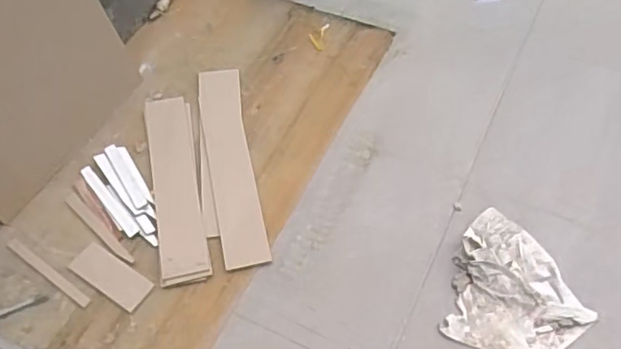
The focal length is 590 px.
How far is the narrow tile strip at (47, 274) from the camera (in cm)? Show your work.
Endpoints: (9, 240), (88, 304)
Actual span: about 24.6 cm
Apparent span = sqrt((88 - 9)^2 + (304 - 240)^2) = 102 px
Distance = focal length * actual span / apparent span = 590 * 24.6 / 102 = 142.3 cm
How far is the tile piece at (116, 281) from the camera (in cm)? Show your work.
Endpoints: (79, 253), (142, 299)
Actual span: about 18.7 cm
Apparent span = sqrt((142 - 79)^2 + (299 - 253)^2) = 78 px
Distance = focal length * actual span / apparent span = 590 * 18.7 / 78 = 141.4 cm
